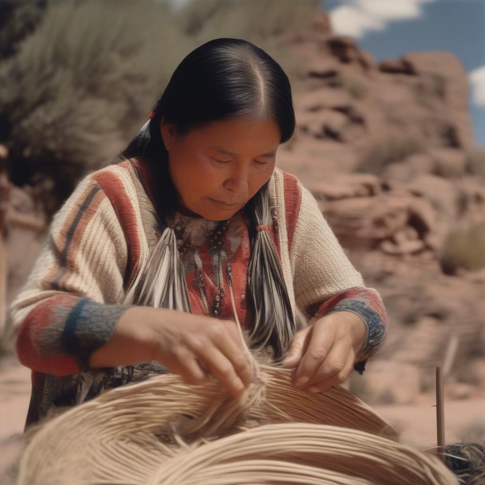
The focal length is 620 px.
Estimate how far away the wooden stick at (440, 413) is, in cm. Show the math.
Edges: (438, 366), (441, 458)
Actual size: about 16.3 cm
Size in the image = sqrt((441 - 438)^2 + (458 - 366)^2) = 92 px
Depth = focal length * actual size / size in the image = 620 * 16.3 / 92 = 109.8 cm
